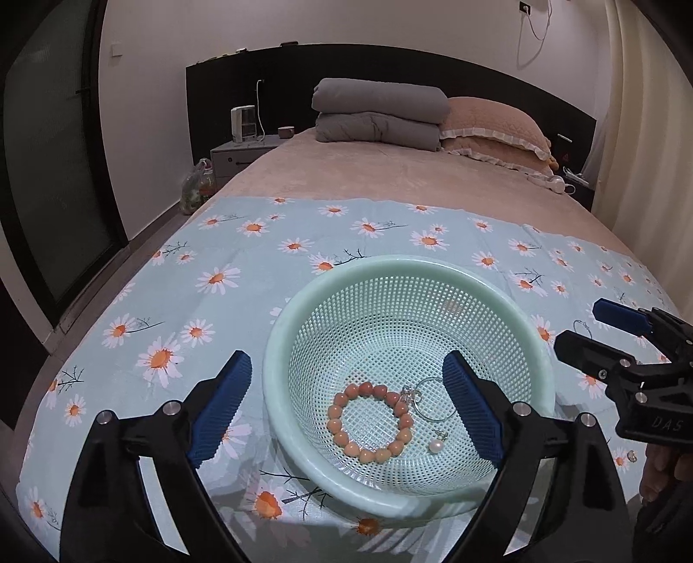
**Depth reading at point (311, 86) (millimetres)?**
about 1313 millimeters

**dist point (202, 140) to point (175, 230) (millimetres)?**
about 739 millimeters

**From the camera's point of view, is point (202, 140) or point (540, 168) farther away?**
point (202, 140)

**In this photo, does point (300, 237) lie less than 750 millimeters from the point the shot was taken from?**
yes

